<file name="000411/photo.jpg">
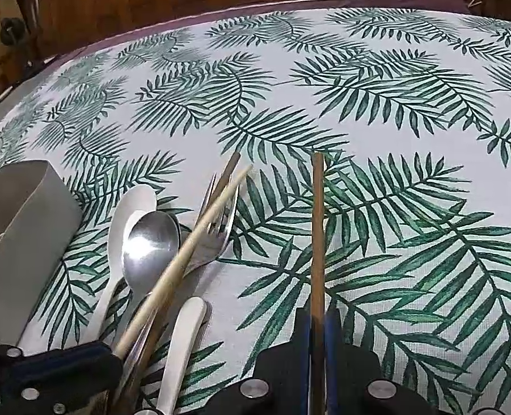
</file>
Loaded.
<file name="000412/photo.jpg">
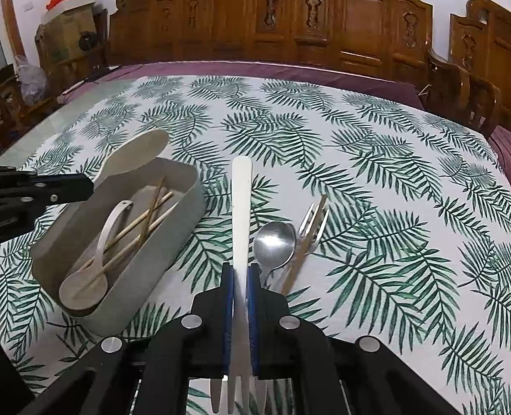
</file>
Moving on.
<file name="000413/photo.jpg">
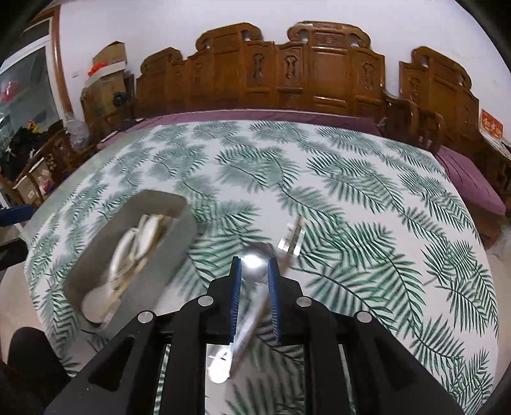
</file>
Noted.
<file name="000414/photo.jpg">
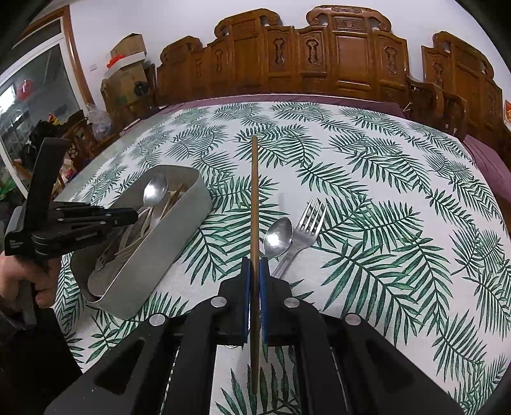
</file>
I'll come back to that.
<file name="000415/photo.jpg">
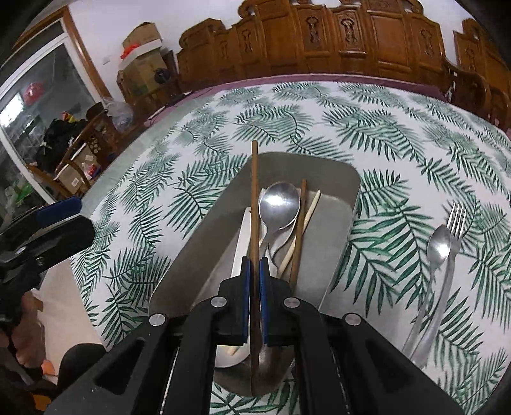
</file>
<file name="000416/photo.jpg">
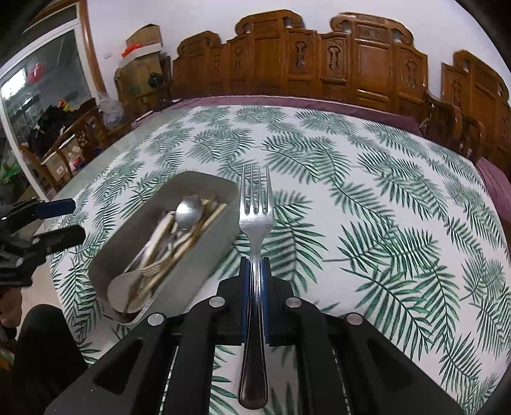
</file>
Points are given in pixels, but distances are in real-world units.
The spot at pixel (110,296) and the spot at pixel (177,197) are 18 centimeters apart.
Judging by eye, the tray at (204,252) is 20 centimeters from the camera.
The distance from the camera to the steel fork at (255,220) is 15 centimeters.
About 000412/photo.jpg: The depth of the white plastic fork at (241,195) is 15 centimeters.
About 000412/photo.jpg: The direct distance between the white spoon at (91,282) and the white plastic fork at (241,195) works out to 20 centimeters.
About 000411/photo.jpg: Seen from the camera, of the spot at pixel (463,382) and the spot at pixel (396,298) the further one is the spot at pixel (396,298).
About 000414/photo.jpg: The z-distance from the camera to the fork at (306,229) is 22 centimeters.
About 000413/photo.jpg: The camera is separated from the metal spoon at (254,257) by 21 centimeters.
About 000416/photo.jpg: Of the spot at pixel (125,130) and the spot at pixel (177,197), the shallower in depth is the spot at pixel (177,197).
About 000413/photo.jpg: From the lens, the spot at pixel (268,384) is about 13 centimeters away.
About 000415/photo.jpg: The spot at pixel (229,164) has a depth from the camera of 32 centimeters.
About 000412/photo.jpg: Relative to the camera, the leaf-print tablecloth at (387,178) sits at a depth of 34 centimeters.
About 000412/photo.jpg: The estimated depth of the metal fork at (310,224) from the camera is 28 centimeters.
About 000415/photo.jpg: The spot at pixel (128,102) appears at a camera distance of 142 centimeters.
